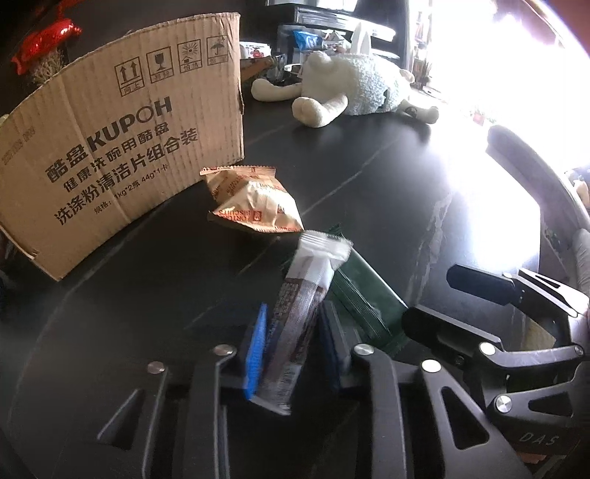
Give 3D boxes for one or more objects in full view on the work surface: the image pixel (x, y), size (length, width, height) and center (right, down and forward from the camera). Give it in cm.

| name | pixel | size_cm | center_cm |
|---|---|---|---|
| orange snack packet | [251, 197] | [6.7, 5.8, 4.1] | [-3.3, -3.0, 16.0] |

